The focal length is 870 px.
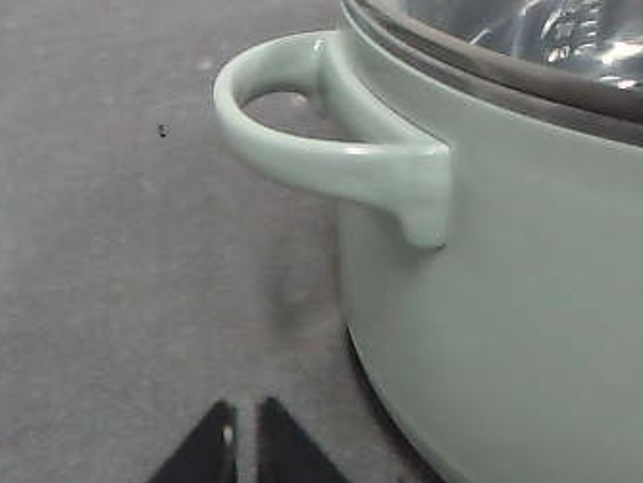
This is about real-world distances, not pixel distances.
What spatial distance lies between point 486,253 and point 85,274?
0.742 ft

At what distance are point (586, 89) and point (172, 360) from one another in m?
0.20

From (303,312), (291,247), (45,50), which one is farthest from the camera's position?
(45,50)

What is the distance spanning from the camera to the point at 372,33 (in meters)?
0.20

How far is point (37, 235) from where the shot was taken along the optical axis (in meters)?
0.39

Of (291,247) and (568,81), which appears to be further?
(291,247)

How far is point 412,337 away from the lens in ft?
0.72

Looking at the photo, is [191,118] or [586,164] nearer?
[586,164]

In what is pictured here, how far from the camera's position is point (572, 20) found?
32.3 cm

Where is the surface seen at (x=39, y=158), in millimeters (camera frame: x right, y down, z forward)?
(-150, -44, 454)

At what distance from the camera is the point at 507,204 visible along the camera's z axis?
17.3 cm

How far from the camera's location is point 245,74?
0.21 m

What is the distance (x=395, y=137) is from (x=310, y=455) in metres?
0.10

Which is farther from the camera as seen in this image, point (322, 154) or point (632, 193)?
point (322, 154)

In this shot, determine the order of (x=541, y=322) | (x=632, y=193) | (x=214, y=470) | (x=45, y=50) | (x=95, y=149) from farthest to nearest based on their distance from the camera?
(x=45, y=50)
(x=95, y=149)
(x=541, y=322)
(x=632, y=193)
(x=214, y=470)

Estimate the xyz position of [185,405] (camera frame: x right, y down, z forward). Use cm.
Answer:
(-4.7, 5.6, 29.9)

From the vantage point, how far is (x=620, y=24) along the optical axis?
334 mm

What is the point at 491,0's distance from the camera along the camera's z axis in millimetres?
297

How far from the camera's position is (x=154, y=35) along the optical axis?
595mm

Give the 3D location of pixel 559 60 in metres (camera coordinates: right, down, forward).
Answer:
(0.086, -0.066, 0.324)

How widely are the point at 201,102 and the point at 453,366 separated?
32.3 cm

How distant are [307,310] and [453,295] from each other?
14.3 cm

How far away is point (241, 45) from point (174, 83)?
6.6 cm
